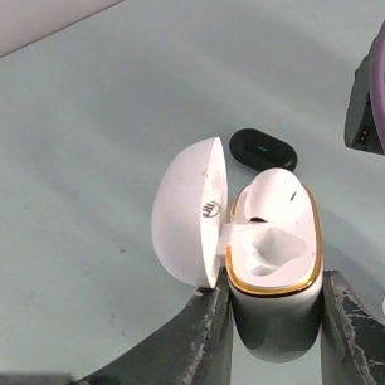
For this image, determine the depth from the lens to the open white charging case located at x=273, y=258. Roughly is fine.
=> Its depth is about 5 in.
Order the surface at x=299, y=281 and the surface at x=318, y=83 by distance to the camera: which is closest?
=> The surface at x=299, y=281 is in front.
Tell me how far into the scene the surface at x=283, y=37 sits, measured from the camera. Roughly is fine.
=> Around 26 in.
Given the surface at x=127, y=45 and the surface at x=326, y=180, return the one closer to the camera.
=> The surface at x=326, y=180 is in front.
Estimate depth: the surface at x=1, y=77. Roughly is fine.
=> The camera is 23 in from the surface at x=1, y=77.
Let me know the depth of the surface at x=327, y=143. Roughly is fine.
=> Close to 22 in.
